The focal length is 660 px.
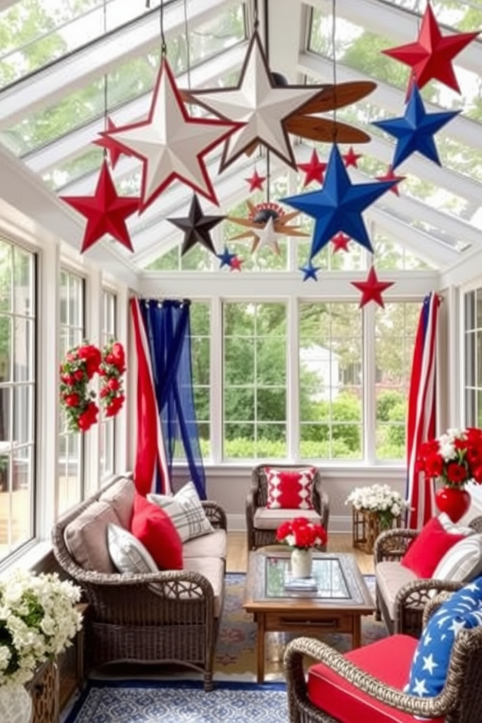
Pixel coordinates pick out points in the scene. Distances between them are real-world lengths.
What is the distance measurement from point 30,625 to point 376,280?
3.36m

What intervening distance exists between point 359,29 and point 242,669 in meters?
3.60

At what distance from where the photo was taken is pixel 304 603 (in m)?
3.38

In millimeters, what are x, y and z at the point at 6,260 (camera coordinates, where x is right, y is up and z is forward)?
(-1256, 540, 3541)

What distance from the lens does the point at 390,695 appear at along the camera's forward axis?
2.22m

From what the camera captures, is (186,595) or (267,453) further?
(267,453)

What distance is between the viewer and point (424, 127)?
6.82ft

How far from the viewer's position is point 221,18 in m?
3.77

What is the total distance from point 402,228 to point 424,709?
16.0ft

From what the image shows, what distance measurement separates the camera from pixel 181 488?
6551 mm

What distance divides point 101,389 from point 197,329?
2.25 meters

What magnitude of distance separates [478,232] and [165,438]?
3315mm

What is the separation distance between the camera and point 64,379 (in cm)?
383

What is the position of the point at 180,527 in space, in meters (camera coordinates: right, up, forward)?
(-0.42, -1.15, 4.58)

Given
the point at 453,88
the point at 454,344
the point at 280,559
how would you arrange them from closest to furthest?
the point at 453,88, the point at 280,559, the point at 454,344

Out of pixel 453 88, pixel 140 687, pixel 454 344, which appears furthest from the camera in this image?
pixel 454 344

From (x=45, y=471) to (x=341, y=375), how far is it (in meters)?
3.67

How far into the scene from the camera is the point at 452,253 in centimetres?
596

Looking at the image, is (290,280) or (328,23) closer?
(328,23)

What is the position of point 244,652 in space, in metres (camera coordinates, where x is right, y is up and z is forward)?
(0.02, -1.66, 3.77)

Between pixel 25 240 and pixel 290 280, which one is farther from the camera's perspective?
pixel 290 280

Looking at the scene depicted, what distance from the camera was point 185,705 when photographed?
10.4ft

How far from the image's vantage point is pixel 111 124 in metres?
2.84
